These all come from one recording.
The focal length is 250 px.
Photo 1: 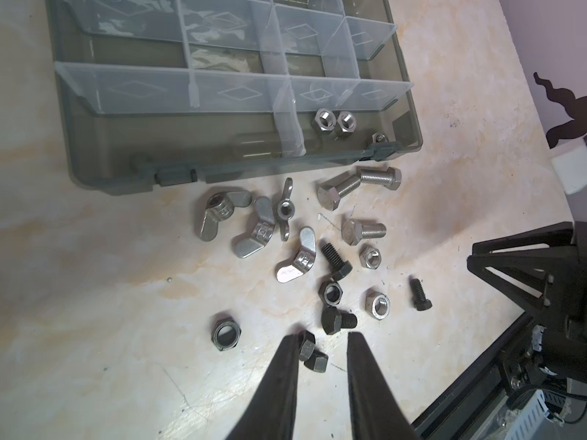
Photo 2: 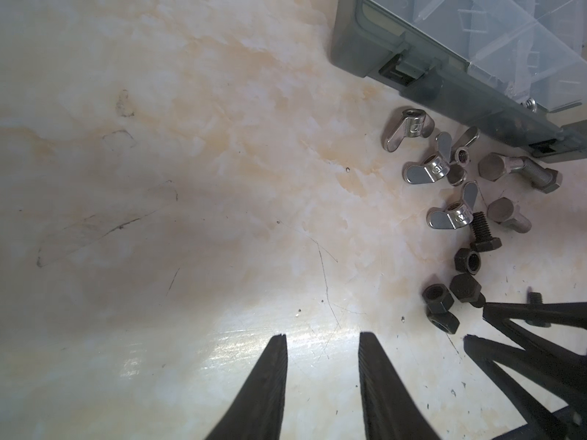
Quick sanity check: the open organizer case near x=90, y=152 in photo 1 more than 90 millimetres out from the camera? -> yep
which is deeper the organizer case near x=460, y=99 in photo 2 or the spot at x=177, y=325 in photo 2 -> The more distant is the organizer case near x=460, y=99 in photo 2.
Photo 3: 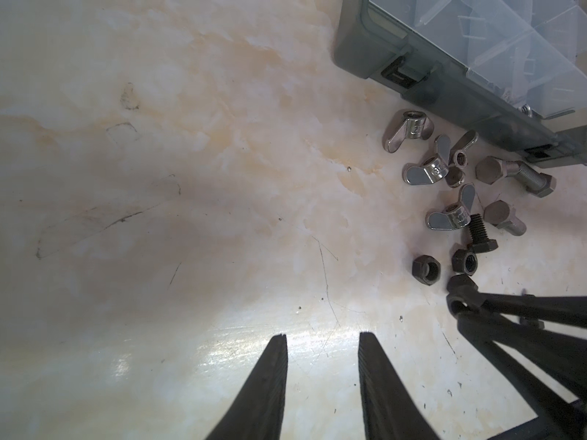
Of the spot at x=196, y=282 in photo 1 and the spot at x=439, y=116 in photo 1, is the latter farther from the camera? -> yep
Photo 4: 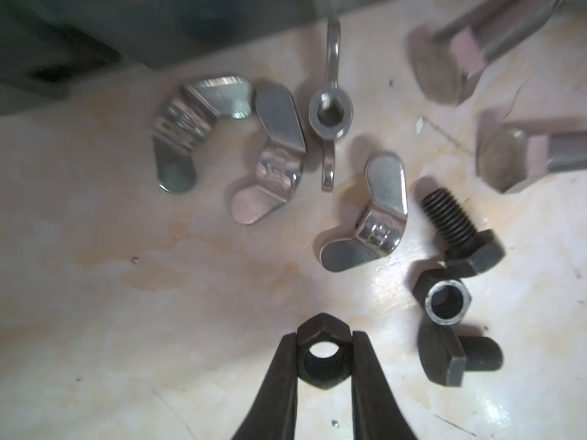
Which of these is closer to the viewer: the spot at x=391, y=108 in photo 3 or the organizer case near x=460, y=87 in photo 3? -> Looks like the organizer case near x=460, y=87 in photo 3.
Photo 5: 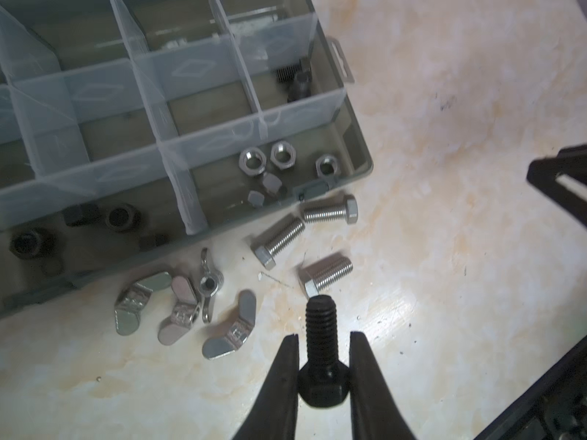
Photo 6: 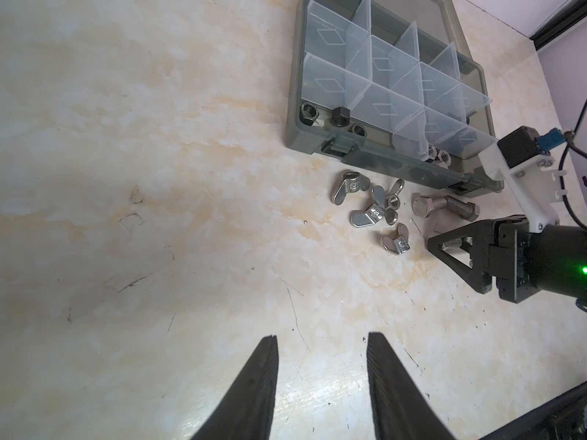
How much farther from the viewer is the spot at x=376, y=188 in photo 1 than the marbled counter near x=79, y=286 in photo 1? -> 94 millimetres more distance.
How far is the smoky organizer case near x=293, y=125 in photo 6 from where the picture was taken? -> It's roughly 217 millimetres from the lens.
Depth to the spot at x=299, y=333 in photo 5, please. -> Somewhere near 230 millimetres.
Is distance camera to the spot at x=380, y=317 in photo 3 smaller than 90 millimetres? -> nope
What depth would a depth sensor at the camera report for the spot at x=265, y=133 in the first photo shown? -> Looks like 246 millimetres.
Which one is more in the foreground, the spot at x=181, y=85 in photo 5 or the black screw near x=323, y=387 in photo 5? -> The closer one is the black screw near x=323, y=387 in photo 5.
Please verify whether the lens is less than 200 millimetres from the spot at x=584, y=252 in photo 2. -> nope
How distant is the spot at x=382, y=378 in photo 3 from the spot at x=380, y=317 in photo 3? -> About 132 millimetres apart.
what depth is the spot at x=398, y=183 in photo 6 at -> Approximately 278 millimetres.
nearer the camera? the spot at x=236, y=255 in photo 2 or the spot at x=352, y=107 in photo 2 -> Going with the spot at x=236, y=255 in photo 2.
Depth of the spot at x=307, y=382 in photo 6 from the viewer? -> Its depth is about 217 millimetres.
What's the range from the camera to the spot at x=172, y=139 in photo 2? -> Looks like 150 millimetres.
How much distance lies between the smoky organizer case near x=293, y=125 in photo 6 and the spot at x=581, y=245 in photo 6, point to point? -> That's roughly 254 millimetres.
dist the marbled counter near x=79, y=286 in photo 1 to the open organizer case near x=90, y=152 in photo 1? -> Best guess: 88 millimetres.
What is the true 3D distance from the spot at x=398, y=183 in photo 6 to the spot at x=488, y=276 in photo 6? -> My estimate is 126 millimetres.
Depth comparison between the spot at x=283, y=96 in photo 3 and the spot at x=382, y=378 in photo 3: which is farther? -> The spot at x=283, y=96 in photo 3 sits farther back.
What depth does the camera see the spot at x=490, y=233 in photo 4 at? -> It's about 89 millimetres away.
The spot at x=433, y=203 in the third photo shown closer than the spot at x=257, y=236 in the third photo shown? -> nope
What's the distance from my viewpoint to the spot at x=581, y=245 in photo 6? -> Looks like 175 millimetres.
